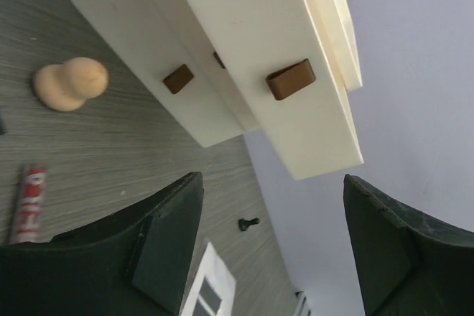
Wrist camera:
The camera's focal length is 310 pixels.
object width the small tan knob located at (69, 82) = 4 cm
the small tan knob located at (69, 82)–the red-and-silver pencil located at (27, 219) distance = 10 cm
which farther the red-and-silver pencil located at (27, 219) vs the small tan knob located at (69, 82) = the small tan knob
